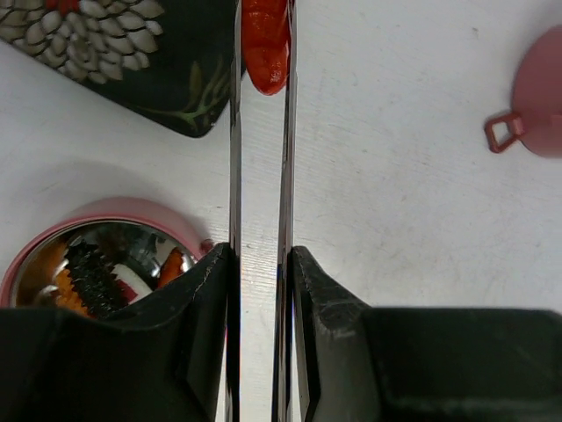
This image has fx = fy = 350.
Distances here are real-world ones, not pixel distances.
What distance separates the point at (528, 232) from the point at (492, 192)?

0.084 metres.

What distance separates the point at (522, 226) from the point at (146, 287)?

0.430 metres.

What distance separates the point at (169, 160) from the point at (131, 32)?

0.099 metres.

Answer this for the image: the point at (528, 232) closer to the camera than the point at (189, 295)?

No.

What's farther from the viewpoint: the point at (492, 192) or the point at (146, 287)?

The point at (492, 192).

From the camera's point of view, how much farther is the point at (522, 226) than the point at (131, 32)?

0.158 metres.

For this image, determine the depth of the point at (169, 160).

0.293 metres.

